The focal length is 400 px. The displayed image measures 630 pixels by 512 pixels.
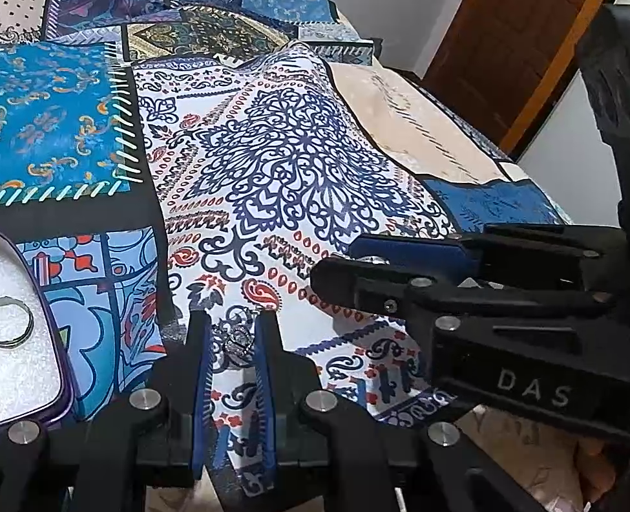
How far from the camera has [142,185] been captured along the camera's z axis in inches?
8.32

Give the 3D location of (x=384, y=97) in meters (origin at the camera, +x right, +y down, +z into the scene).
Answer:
(0.074, -0.155, 0.371)

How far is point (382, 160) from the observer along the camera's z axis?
258 mm

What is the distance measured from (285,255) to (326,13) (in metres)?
0.68

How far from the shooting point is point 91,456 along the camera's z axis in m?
0.06

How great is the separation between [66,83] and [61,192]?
0.370ft

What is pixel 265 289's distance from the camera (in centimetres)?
15.5

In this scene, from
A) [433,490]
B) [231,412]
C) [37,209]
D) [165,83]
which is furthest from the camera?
[165,83]

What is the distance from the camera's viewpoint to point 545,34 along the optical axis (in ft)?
4.61

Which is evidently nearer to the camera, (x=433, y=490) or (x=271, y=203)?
(x=433, y=490)

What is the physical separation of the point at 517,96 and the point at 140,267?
1.94 m

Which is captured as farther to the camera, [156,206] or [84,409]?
[156,206]

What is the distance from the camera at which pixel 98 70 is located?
0.834 feet

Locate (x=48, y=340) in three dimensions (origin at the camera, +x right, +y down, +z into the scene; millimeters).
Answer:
(-92, 32, 115)

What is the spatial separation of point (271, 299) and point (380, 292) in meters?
0.04

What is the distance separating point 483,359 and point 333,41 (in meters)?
0.60

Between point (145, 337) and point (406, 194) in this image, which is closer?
point (145, 337)

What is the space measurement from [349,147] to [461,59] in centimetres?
206.3

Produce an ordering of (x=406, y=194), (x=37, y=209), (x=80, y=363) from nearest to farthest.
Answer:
(x=80, y=363)
(x=37, y=209)
(x=406, y=194)

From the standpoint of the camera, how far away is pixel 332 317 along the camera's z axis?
6.22 inches

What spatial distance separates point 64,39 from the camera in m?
0.32

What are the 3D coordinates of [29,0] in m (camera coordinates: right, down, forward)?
(-0.371, -0.348, 0.349)

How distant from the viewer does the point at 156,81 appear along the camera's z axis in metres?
0.26
